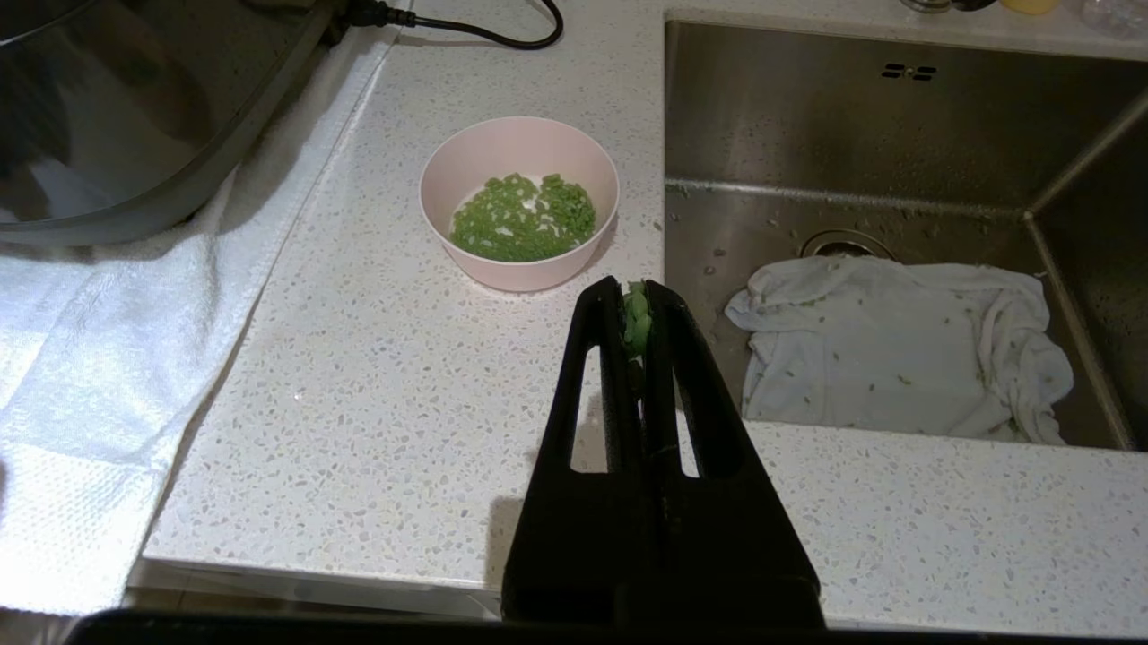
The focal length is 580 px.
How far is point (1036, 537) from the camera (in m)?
0.282
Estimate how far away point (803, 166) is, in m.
0.621
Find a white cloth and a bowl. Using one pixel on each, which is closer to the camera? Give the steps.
White cloth: at (902, 348), depth ≈ 55.3 cm
Bowl: at (532, 146), depth ≈ 37.8 cm
Comparison: 37.8 < 55.3
Closer to the camera: bowl
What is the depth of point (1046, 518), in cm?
28.7
